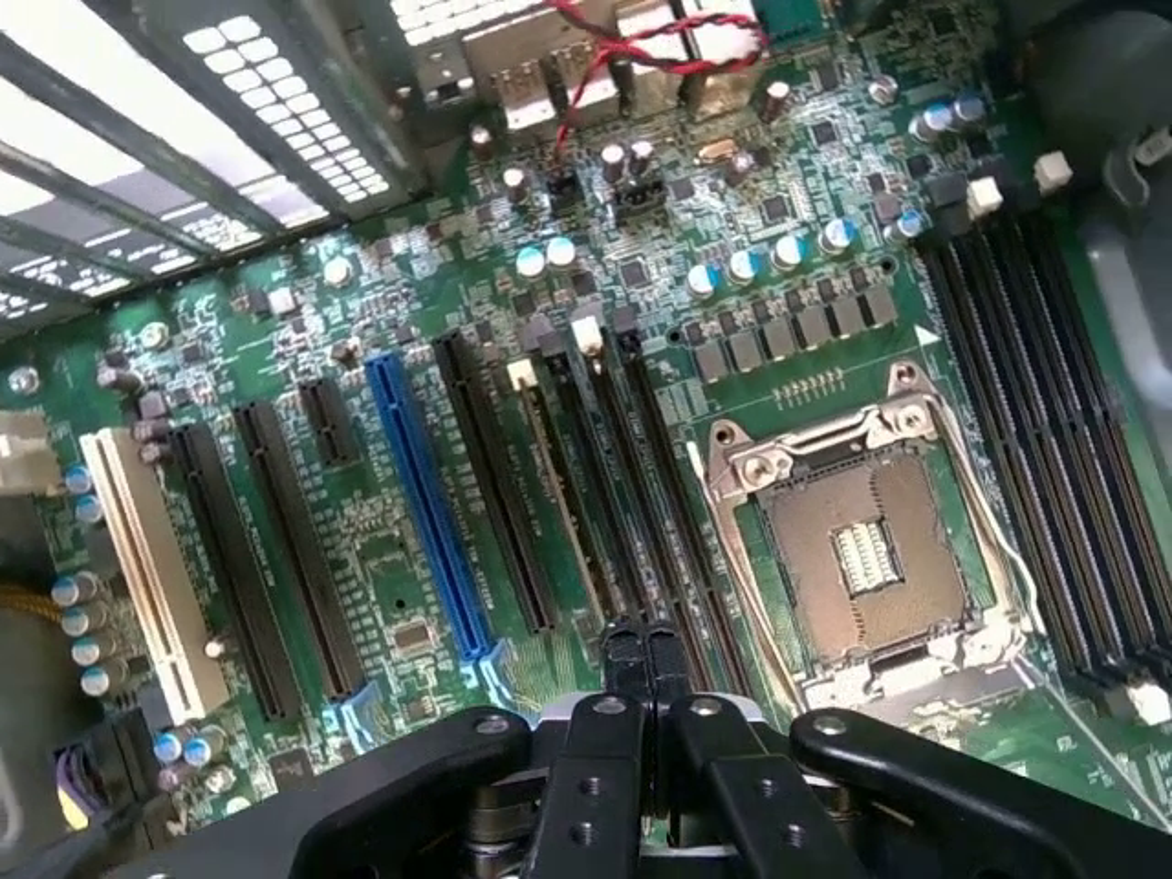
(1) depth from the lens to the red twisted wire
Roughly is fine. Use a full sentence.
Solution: Measured from the camera, the red twisted wire is 186mm away.
